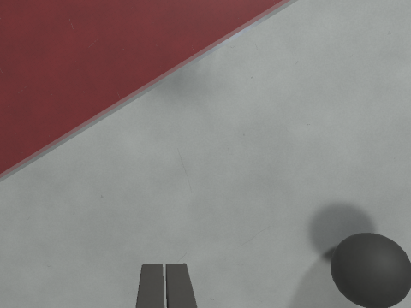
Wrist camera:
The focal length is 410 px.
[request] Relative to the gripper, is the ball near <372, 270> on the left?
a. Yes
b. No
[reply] b.
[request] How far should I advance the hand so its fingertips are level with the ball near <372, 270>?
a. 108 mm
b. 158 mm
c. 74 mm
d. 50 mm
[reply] a.
